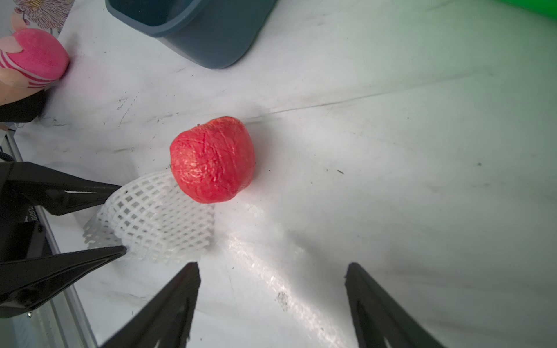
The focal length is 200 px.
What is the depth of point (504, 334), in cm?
9.3
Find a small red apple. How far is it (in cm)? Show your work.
Pixel: (211, 151)
Opposite edges: (174, 177), (253, 147)
Span in the image = √((253 − 174)² + (177 − 147)²) = 85 px
Actual span ≈ 5.3 cm
Depth = focal length × actual span ÷ span in the image = 200 × 5.3 ÷ 85 = 12.5 cm
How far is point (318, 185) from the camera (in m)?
0.139
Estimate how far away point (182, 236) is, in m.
0.171
